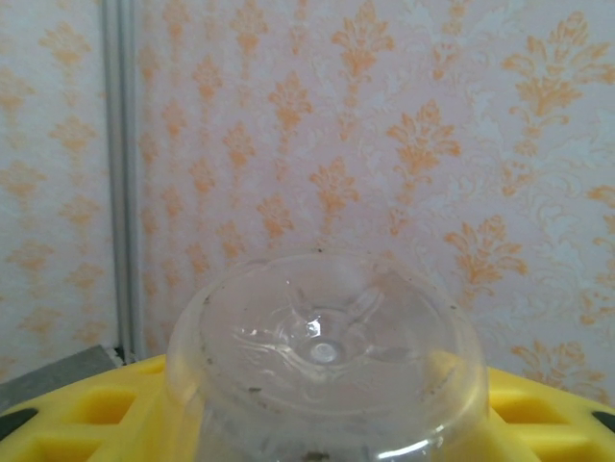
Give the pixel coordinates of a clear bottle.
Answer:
(323, 337)

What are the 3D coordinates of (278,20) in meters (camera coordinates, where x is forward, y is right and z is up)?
(0.342, -0.030, 0.189)

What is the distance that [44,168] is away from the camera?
1.764ft

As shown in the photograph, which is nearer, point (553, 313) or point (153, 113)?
point (553, 313)

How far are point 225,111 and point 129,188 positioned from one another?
11.04 inches

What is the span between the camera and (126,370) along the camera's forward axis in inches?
3.12

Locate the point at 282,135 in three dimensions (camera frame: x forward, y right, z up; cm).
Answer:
(37.0, -2.9, 9.1)

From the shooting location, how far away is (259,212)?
42.0 cm

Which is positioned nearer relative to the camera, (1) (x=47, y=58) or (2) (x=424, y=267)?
(2) (x=424, y=267)

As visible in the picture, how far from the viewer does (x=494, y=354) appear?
273 mm

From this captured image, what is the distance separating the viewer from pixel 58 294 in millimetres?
626

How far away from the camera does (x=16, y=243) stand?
55.1 cm

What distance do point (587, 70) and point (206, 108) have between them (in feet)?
1.218

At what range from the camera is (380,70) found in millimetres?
285

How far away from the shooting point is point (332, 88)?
0.317 m

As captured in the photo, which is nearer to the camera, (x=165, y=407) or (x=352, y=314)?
(x=165, y=407)

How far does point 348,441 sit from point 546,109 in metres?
0.234

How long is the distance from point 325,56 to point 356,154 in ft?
0.285
